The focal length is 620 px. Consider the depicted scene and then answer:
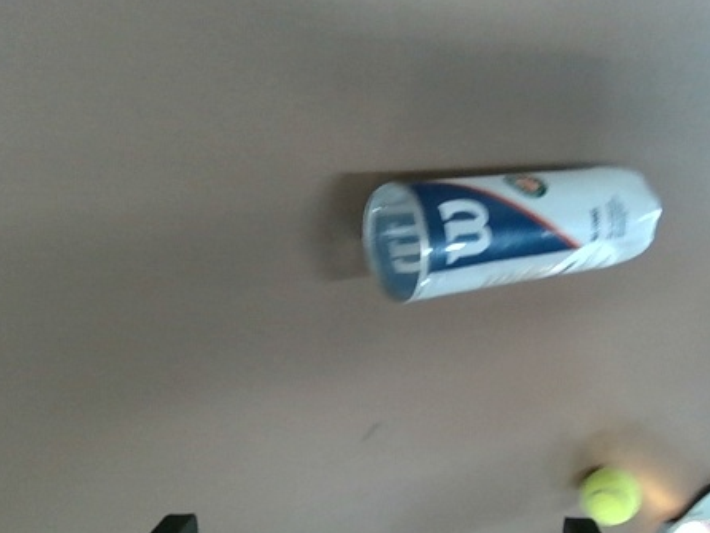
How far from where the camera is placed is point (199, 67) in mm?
337

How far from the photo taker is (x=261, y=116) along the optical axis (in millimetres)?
362

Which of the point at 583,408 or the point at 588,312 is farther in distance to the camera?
the point at 583,408

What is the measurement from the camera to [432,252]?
363 millimetres

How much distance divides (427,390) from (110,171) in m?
0.305

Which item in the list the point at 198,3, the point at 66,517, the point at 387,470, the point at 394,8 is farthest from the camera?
the point at 387,470

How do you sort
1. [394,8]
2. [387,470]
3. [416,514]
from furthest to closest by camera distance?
1. [416,514]
2. [387,470]
3. [394,8]

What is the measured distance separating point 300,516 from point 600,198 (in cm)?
35.8

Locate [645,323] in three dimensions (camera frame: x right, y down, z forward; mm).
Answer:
(307, 60, 622)

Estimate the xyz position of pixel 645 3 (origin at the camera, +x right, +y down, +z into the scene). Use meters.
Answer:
(0.210, -0.189, 0.439)

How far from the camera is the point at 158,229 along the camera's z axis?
0.365 metres

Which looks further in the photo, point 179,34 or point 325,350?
point 325,350

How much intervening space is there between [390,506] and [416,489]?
0.029 meters

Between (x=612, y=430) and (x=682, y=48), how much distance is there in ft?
1.411

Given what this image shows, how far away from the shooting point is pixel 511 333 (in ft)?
1.760

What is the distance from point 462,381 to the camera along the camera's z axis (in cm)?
53.6

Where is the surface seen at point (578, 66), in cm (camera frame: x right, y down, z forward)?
(16.0, -14.3, 43.9)

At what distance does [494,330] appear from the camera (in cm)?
52.5

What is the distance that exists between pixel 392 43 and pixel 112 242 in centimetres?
19.7

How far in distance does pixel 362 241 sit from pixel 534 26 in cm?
18.2

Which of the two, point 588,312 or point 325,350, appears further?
point 588,312

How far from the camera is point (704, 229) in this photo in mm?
594

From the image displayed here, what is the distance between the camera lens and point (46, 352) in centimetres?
37.0
